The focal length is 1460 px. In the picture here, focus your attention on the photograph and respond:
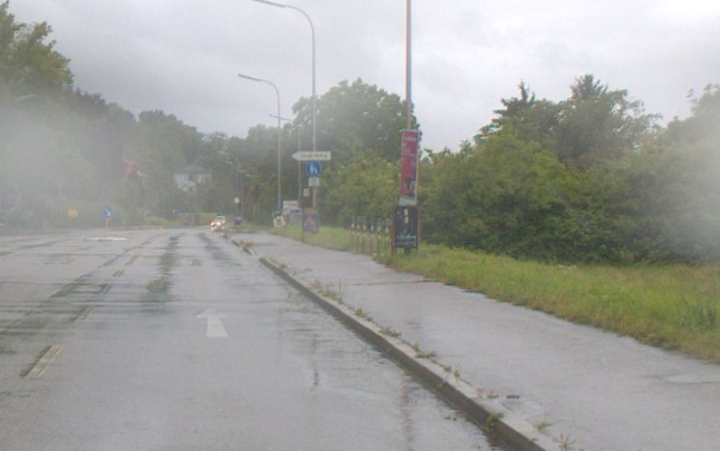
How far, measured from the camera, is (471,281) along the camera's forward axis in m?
23.7

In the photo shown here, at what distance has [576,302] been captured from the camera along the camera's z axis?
17.7 meters

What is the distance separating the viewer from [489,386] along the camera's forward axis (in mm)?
11541

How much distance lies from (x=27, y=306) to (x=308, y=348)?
34.6 metres

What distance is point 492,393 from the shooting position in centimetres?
1125

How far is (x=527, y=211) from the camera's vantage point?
81.3 meters

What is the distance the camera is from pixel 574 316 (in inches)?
676

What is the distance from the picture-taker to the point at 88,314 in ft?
65.2

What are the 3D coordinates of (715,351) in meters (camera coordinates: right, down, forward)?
(3.05, 1.03, 13.03)

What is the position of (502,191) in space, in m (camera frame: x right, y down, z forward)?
(7.68, -1.76, 80.71)

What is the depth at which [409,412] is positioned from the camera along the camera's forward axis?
11.0 m

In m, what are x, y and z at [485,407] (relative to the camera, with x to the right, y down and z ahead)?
(0.90, 1.27, 10.83)

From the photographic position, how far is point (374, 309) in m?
19.5
